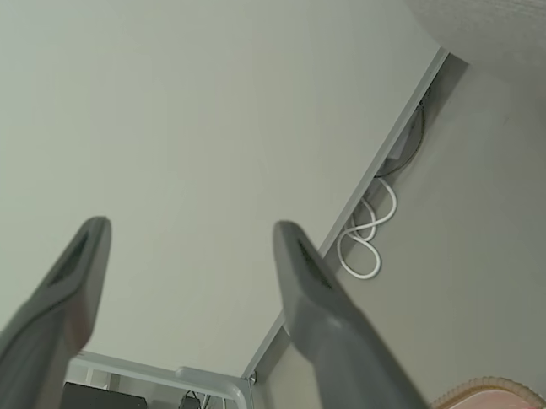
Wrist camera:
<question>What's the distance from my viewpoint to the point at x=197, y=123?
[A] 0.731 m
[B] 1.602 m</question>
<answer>[A]</answer>
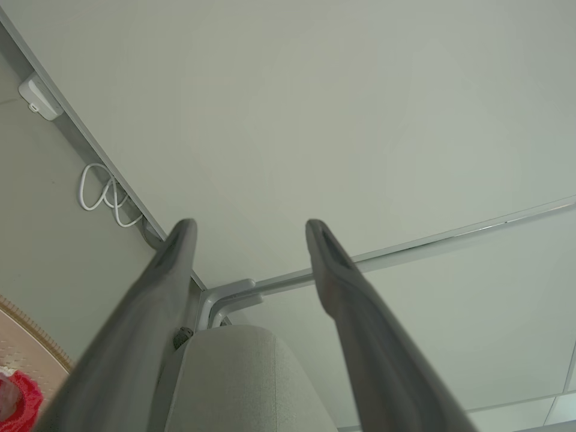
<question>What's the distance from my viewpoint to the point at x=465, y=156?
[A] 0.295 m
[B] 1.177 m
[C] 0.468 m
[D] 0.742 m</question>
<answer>[D]</answer>
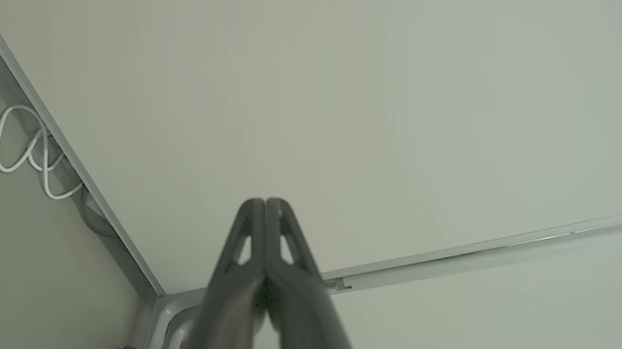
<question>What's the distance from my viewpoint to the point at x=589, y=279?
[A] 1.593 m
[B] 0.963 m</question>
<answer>[B]</answer>
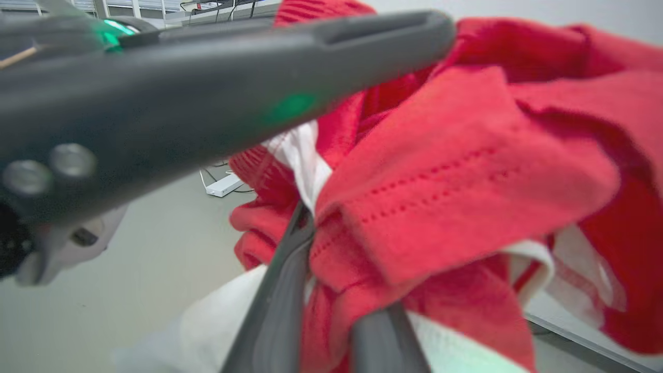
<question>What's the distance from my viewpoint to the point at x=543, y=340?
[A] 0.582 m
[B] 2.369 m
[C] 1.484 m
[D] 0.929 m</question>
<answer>[A]</answer>
